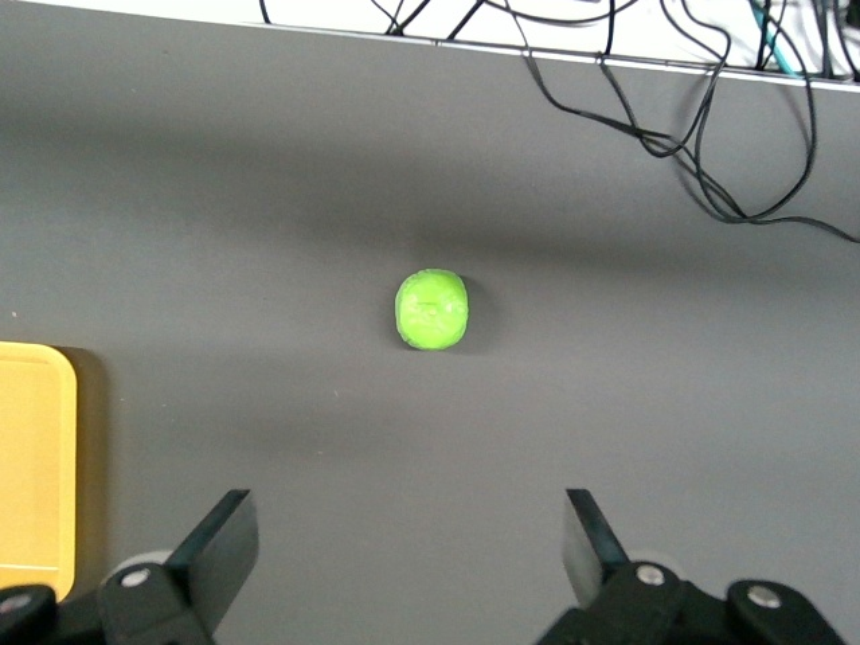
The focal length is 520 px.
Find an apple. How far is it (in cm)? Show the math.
Location: (430, 311)
Opposite edges: (431, 269), (431, 350)
Size in pixels = 350 - 269 = 81 px
Physical size ≈ 7.0 cm
Distance from the camera = focal length · physical size / size in pixels = 520 · 7.0 / 81 = 44.9 cm
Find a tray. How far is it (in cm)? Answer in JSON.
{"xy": [34, 456], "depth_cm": 52.5}
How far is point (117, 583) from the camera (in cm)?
10.3
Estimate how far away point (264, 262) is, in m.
0.509
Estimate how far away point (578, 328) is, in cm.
51.7
